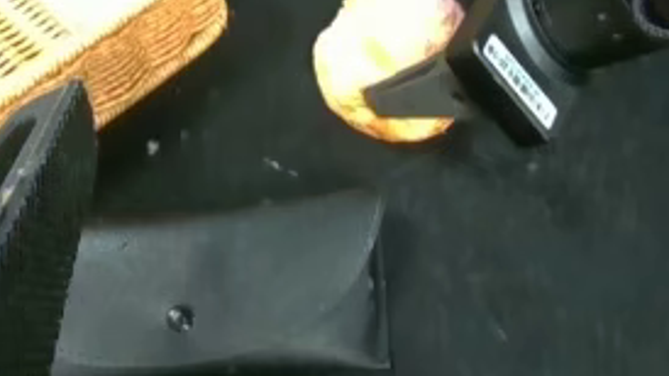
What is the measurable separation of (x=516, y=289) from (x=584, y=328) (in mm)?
33

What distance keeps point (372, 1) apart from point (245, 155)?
91mm

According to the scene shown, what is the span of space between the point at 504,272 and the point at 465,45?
12.3 centimetres

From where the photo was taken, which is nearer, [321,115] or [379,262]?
[379,262]

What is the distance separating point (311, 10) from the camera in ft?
1.328

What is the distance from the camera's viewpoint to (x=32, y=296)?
100 millimetres

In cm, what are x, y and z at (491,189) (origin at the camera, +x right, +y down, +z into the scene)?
(7.4, 0.0, 37.2)

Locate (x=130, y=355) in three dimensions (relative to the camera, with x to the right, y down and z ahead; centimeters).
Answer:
(-7.5, 6.1, 29.3)

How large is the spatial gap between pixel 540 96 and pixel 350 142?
4.42 inches

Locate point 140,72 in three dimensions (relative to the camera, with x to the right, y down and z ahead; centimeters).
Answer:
(-8.8, -5.3, 35.3)

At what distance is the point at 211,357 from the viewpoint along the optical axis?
0.299 meters

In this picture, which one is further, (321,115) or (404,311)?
(321,115)

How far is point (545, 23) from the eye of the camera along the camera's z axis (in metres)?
0.281

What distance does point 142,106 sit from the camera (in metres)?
0.369

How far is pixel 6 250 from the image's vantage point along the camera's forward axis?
9.0cm

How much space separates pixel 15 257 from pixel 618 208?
1.083 ft

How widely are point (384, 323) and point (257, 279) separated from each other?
0.062 meters

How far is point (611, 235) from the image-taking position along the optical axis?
369 mm

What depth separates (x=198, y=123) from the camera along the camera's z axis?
1.209ft

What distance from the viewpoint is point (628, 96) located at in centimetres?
40.5
